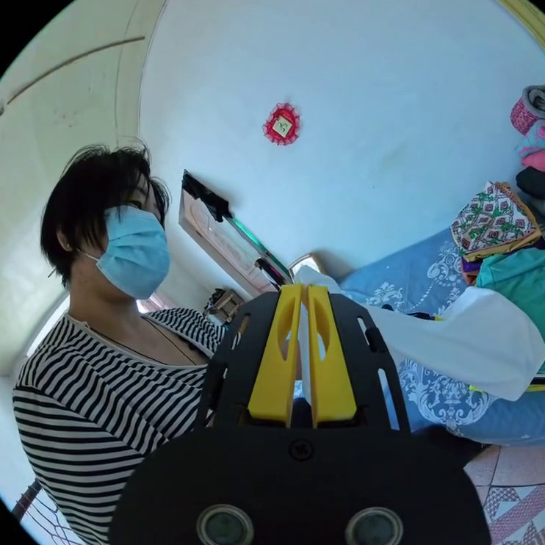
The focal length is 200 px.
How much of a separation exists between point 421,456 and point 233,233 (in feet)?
7.783

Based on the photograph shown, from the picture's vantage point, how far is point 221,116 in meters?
1.452

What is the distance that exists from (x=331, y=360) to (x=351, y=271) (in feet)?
5.620

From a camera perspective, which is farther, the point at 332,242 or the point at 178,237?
the point at 178,237

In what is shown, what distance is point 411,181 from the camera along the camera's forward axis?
945 mm

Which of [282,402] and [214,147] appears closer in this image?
[282,402]

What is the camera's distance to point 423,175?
88.2 centimetres

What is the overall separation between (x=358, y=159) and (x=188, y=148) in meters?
1.753

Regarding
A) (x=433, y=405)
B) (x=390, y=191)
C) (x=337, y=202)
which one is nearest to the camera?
(x=433, y=405)

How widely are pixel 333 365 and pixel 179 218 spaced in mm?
3392

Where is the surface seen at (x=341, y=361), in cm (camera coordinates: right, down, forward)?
(2.5, 3.3, 6.9)

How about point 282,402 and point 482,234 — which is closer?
point 282,402

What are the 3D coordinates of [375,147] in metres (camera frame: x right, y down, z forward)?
(0.564, -0.739, 0.968)

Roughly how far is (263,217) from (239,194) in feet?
1.100

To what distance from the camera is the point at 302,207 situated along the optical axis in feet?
5.165

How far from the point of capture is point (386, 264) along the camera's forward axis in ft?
4.154

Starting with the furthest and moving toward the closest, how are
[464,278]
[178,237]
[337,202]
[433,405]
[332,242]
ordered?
[178,237]
[332,242]
[337,202]
[464,278]
[433,405]

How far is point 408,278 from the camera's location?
95.4 cm

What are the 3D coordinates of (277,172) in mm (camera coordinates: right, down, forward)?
(20, -777, 1515)

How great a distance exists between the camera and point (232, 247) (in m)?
2.682

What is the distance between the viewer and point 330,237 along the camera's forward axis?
158.4cm

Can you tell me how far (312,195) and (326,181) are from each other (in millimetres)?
169

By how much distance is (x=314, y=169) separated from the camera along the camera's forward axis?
4.298 feet
